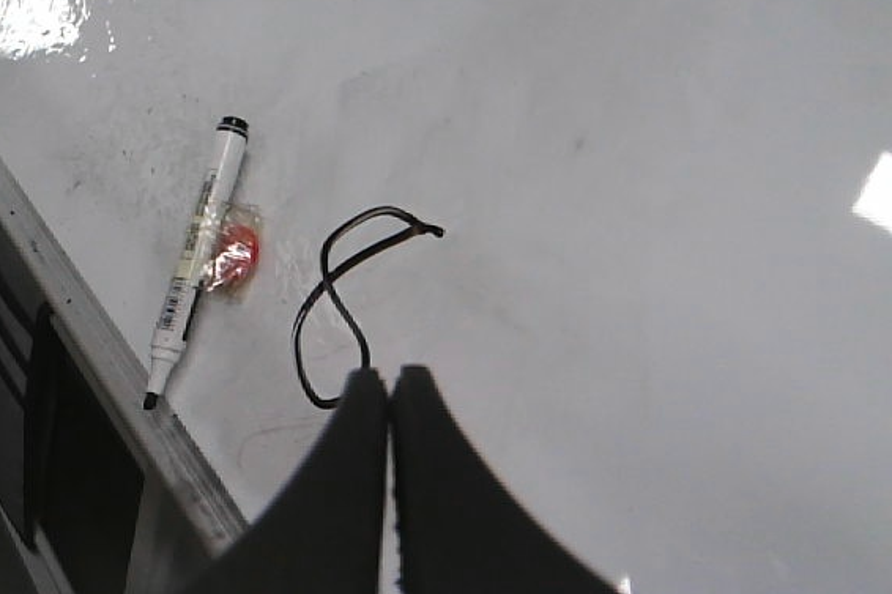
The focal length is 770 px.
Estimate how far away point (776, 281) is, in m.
0.276
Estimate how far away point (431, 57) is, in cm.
37.0
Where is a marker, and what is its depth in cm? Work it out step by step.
Location: (169, 345)
Edges: (149, 408), (237, 118)
Size in the image = sqrt((237 - 149)^2 + (408 - 118)^2) = 303 px
Actual size ≈ 14.3 cm
Depth = focal length * actual size / size in the image = 770 * 14.3 / 303 = 36.3 cm
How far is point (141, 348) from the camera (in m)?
0.365
